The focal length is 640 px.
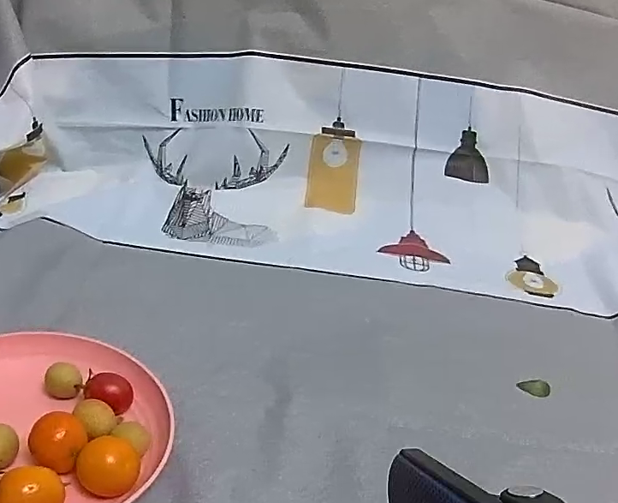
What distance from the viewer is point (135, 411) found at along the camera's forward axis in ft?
1.405

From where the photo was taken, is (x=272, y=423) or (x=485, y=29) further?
(x=485, y=29)

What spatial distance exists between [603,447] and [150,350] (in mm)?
386

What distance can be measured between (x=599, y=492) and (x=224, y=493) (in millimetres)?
280

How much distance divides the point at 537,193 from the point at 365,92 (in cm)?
25.0

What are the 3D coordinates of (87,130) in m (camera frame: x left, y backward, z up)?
(0.274, -0.765, 0.156)

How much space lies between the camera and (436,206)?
0.770m

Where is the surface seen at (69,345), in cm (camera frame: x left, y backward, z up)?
(18.3, -46.5, -7.2)

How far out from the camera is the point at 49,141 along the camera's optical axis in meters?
0.753

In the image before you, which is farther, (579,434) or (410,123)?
(410,123)

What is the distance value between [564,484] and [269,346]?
26.8 centimetres

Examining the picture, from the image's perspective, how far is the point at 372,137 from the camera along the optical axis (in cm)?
78.3

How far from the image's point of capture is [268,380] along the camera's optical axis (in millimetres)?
497

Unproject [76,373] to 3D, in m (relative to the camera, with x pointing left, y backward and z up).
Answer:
(0.168, -0.439, -0.088)

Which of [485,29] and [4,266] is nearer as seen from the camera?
[4,266]

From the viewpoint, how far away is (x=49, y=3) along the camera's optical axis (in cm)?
70.6

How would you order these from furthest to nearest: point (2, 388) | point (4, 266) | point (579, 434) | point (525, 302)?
point (525, 302)
point (4, 266)
point (579, 434)
point (2, 388)

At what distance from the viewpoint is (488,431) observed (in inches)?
18.67

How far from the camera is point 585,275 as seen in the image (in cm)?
70.2

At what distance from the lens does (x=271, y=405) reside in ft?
1.549

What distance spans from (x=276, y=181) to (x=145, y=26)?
0.819 feet

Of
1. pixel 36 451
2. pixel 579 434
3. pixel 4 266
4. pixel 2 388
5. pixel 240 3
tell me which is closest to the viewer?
pixel 36 451

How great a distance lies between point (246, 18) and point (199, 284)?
13.48 inches
